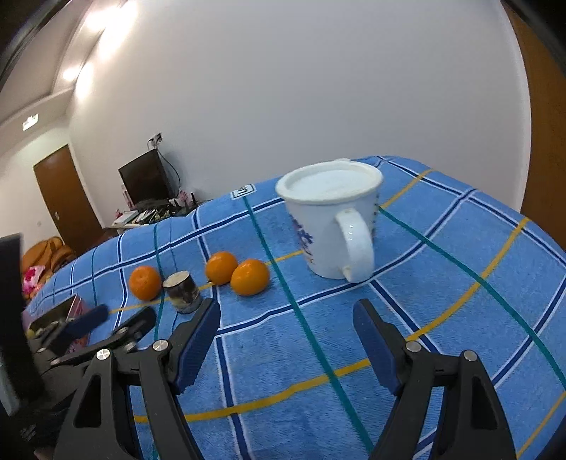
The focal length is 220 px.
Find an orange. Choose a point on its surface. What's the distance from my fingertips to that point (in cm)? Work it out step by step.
Where the fingertips would meet: at (287, 303), depth: about 12.9 cm
Orange: at (250, 278), depth: about 21.3 cm
Forward = object depth - fingertip depth = 21.3 - 12.9 = 8.4 cm
Right of the fingertips: about -3.6 cm
Down from the fingertips: about -0.2 cm
Straight-line distance = sqrt(forward^2 + right^2 + down^2) = sqrt(8.4^2 + (-3.6)^2 + (-0.2)^2) = 9.1 cm
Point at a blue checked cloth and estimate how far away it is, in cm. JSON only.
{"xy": [260, 355], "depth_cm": 16.1}
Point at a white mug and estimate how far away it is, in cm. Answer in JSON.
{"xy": [331, 198], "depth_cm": 15.9}
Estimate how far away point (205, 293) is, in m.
0.241
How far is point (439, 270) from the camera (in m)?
0.173
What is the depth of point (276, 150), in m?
1.160
